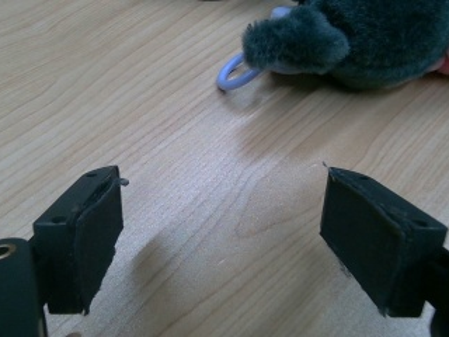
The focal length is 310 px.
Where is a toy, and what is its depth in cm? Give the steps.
Position in the image: (373, 42)
Opposite edges: (243, 44), (448, 44)
Apparent size = 448 - 243 = 205 px
Actual size ~ 8.3 cm
Distance = focal length * actual size / apparent size = 310 * 8.3 / 205 = 12.6 cm
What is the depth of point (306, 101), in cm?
14.6
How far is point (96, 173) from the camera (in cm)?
9.2
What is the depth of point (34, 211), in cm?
12.8
